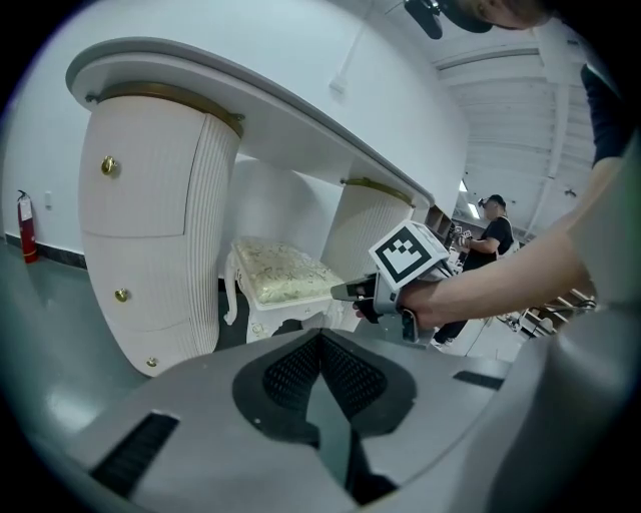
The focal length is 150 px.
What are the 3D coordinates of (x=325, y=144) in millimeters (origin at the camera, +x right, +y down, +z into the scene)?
(18, -261, 311)

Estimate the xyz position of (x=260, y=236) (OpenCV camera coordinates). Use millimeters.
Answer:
(-297, -95, 764)

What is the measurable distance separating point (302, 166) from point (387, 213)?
0.383 meters

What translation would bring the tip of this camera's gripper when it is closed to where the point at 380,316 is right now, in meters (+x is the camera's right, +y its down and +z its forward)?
(0.084, 0.037, 0.094)

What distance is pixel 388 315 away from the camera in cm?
19.1

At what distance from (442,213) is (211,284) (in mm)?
1770

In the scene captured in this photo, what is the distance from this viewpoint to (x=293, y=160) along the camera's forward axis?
514 millimetres

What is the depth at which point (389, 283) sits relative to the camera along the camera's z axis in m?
0.170

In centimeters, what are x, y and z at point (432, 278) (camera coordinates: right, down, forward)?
(14.8, 3.0, 16.7)

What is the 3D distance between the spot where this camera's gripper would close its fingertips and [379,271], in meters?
0.108

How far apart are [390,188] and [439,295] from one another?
41.4 cm

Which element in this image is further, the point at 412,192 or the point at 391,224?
the point at 391,224

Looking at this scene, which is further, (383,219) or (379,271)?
(383,219)

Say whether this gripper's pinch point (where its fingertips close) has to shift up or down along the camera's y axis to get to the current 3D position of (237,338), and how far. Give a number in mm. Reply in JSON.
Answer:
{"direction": "down", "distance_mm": 280}

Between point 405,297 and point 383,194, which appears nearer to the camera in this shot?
point 405,297

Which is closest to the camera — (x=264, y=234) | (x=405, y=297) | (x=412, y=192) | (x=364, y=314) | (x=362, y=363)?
(x=362, y=363)

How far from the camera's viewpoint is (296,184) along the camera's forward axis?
73.7 cm

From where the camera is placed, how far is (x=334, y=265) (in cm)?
59.0

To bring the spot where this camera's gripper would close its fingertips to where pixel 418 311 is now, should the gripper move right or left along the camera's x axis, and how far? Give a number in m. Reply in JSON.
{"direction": "right", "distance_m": 0.125}

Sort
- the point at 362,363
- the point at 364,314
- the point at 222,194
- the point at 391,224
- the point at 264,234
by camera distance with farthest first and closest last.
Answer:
the point at 264,234 > the point at 391,224 > the point at 222,194 > the point at 364,314 > the point at 362,363

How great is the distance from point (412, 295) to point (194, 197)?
39.5cm

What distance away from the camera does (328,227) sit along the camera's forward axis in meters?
0.904

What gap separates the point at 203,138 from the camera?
0.191m

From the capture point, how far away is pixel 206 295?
1.151 ft

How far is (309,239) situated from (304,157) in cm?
49.5

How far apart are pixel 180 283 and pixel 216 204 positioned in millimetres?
194

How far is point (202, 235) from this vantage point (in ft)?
0.933
